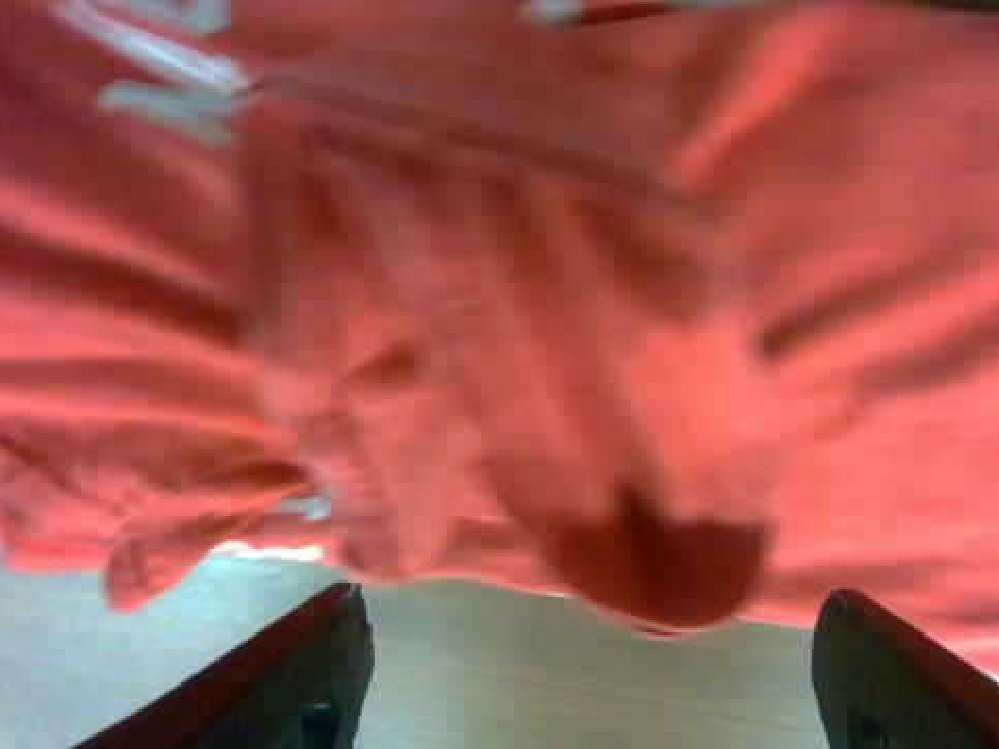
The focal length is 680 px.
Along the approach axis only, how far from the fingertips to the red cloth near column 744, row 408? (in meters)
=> 0.074 m in the pointing direction.
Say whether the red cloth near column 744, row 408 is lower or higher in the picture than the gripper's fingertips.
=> In the picture, the red cloth near column 744, row 408 appears higher than the gripper's fingertips.
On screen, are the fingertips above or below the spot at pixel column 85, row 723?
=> In the image, the fingertips are above the spot at pixel column 85, row 723.
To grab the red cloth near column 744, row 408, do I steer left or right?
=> Right, I think.
